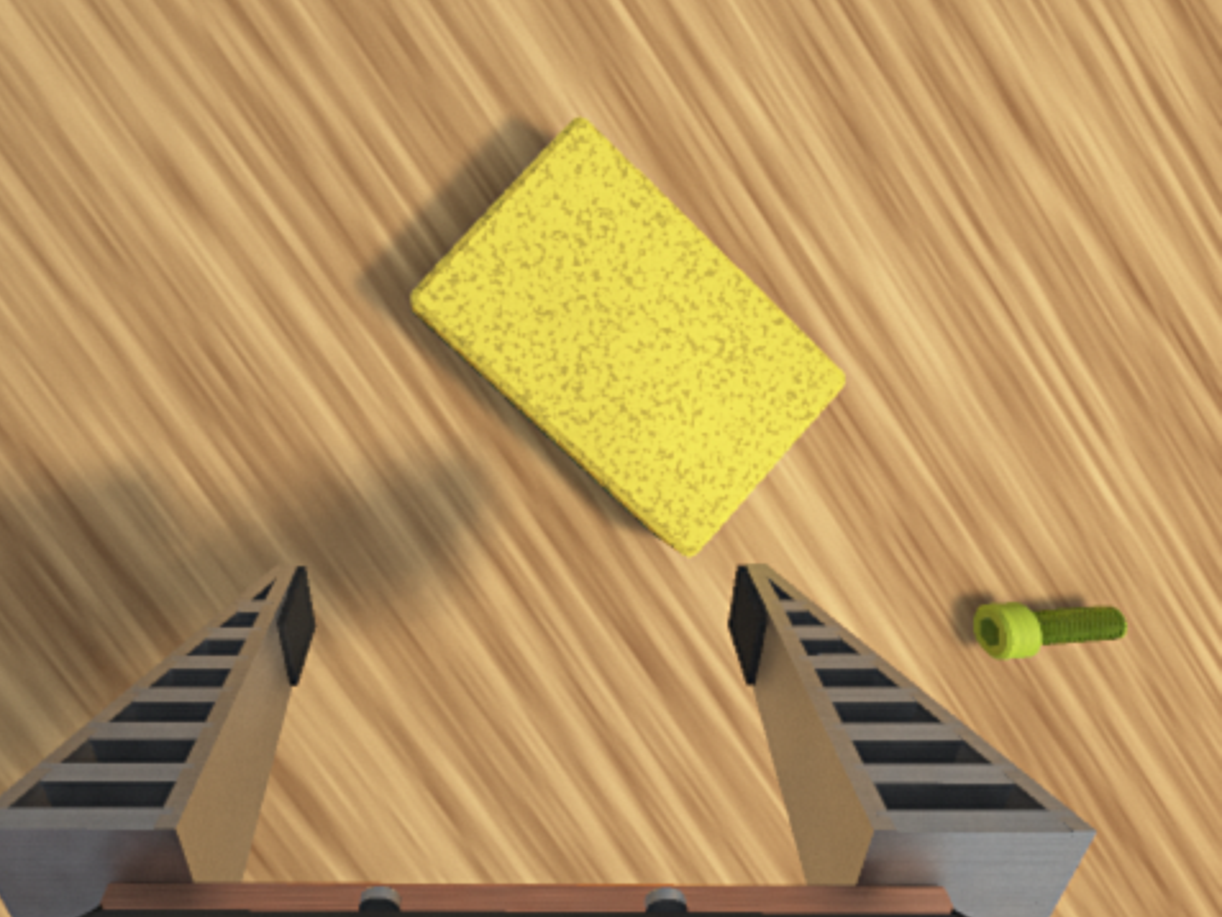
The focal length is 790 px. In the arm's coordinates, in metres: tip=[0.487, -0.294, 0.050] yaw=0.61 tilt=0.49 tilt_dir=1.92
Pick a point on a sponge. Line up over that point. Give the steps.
Sponge: at (628, 339)
Going straight down, the gripper lands at: (487, 529)
Offset right in the picture ~ 0.033 m
Offset up in the picture ~ 0.051 m
Picture right, in the arm's axes = (cos(yaw), sin(yaw)) = (cos(0.61), sin(0.61)) = (0.820, 0.573)
Picture up, in the arm's axes = (-sin(yaw), cos(yaw)) = (-0.573, 0.820)
Move = offset right * picture right + offset up * picture up = 0.033 * (0.820, 0.573) + 0.051 * (-0.573, 0.820) = (-0.002, 0.061) m
Target = tip + move = (0.487, -0.294) + (-0.002, 0.061) = (0.485, -0.233) m
Distance to move = sqrt((-0.002)**2 + 0.061**2) = 0.061 m
Lined up before the move (within 0.02 m)? 0.061 >= 0.02, so no
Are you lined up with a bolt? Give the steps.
Bolt: at (1043, 626)
Going straight down, the gripper lands at: (487, 529)
Offset right in the picture ~ 0.159 m
Offset up in the picture ~ -0.031 m
Picture right, in the arm's axes = (cos(yaw), sin(yaw)) = (cos(0.61), sin(0.61)) = (0.820, 0.573)
Picture up, in the arm's axes = (-sin(yaw), cos(yaw)) = (-0.573, 0.820)
Move = offset right * picture right + offset up * picture up = 0.159 * (0.820, 0.573) + (-0.031) * (-0.573, 0.820) = (0.148, 0.066) m
Target = tip + move = (0.487, -0.294) + (0.148, 0.066) = (0.635, -0.228) m
Distance to move = sqrt(0.148**2 + 0.066**2) = 0.162 m
Lined up (within 0.02 m)? 0.162 >= 0.02, so no
